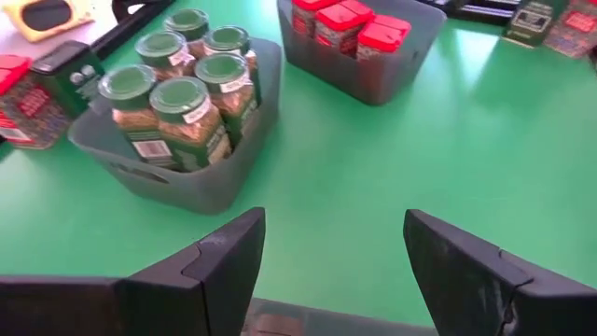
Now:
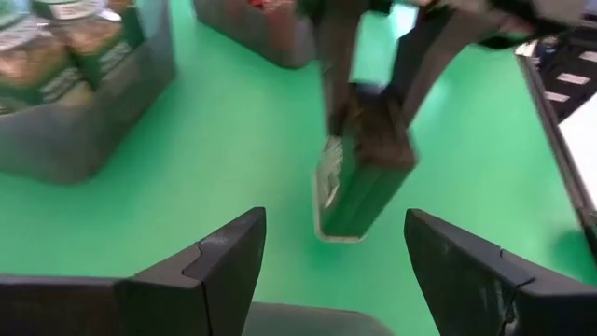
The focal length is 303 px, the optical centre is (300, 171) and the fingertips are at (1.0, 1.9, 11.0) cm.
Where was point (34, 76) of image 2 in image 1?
[205, 136]
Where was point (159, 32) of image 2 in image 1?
[273, 86]
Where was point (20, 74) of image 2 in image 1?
[197, 137]
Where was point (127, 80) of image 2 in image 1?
[253, 129]
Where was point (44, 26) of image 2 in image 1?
[210, 99]
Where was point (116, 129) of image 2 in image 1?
[244, 169]
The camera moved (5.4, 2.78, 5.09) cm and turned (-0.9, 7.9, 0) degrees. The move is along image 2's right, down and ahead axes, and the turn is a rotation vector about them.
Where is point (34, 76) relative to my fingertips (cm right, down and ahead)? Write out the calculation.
Match in image 1: (205, 136)
Lens distortion: small
Without the rotation = (205, 136) rotated by (0.9, -7.9, 0) degrees = (156, 129)
Shift in x = 156 - 34 = 122 px
Pixels from centre = 156 - 300 = -144 px
Depth = (focal length * move right - pixels from centre * move ahead) / shift = (303 * 5.4 - (-144) * 5.09) / 122 = (1636.2 - (-732.96)) / 122 = 2369.16 / 122 = 19.4 cm
Right of the camera ~ -17.3 cm
Down from the camera ~ -6.2 cm
Offset = (right, down, depth) - fingertips = (-17.3, -6.2, 19.4) - (1.0, 1.9, 11.0) = (-18.3, -8.1, 8.4) cm
Would closing now pinch that exact spot? no
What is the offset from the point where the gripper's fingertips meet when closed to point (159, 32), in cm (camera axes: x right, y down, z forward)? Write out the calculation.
Match in image 1: (273, 86)
Lens distortion: small
Without the rotation = (273, 86) rotated by (0.9, -7.9, 0) degrees = (230, 79)
Shift in x = 230 - 159 = 71 px
Pixels from centre = 230 - 300 = -70 px
Depth = (focal length * move right - pixels from centre * move ahead) / shift = (303 * 5.4 - (-70) * 5.09) / 71 = (1636.2 - (-356.3)) / 71 = 1992.5 / 71 = 28.1 cm
Right of the camera ~ -13.4 cm
Down from the camera ~ -13.1 cm
Offset = (right, down, depth) - fingertips = (-13.4, -13.1, 28.1) - (1.0, 1.9, 11.0) = (-14.4, -15.0, 17.1) cm
Would closing now pinch that exact spot? no
